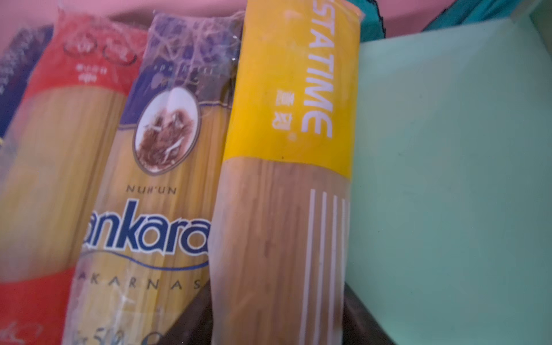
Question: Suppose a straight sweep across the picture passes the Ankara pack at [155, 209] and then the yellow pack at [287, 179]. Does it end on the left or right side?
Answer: right

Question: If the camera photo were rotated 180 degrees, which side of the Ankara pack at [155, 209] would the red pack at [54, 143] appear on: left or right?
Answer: right

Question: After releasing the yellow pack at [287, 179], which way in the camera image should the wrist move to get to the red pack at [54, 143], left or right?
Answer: left

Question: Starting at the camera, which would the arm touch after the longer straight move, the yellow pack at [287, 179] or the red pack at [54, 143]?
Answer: the red pack

